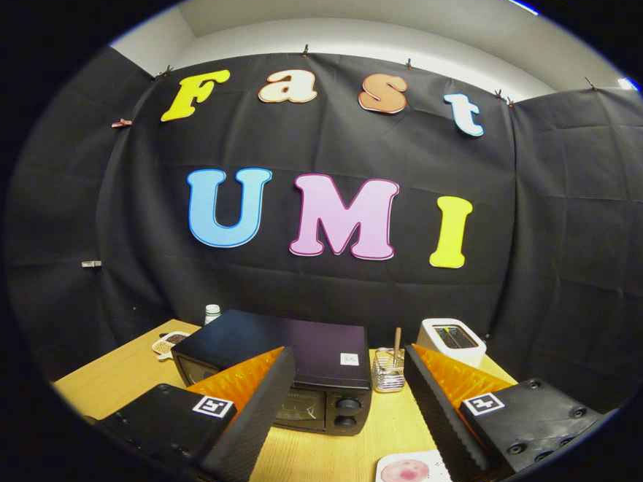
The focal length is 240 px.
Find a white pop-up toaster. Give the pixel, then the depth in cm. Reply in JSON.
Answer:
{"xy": [452, 340], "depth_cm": 44.7}

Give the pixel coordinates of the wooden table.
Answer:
(120, 375)

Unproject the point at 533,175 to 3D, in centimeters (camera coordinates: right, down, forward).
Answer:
(94.6, -36.6, 73.1)

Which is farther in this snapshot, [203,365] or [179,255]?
[179,255]

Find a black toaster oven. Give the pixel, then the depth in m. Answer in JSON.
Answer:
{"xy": [307, 342], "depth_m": 0.404}

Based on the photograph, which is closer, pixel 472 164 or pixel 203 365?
pixel 203 365

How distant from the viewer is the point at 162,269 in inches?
31.59

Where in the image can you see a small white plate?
[437, 480]

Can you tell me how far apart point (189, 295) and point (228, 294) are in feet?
0.58

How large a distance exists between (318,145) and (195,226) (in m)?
0.58

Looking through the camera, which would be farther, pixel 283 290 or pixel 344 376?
pixel 283 290

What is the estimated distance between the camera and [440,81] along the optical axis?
0.83 meters

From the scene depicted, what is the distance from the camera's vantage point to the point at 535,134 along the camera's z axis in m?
0.68

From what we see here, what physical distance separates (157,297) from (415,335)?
1081 millimetres

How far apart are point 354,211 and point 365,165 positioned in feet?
0.68

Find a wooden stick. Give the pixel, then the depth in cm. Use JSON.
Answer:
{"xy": [398, 341], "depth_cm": 54.1}

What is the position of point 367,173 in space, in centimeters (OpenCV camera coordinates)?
(16.2, -28.3, 83.0)

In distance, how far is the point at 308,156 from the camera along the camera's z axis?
83.1cm

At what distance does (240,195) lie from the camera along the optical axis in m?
0.83

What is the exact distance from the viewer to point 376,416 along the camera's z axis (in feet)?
1.18

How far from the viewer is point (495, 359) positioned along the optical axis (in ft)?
2.59

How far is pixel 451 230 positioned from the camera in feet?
2.71

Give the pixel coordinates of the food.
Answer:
(406, 472)
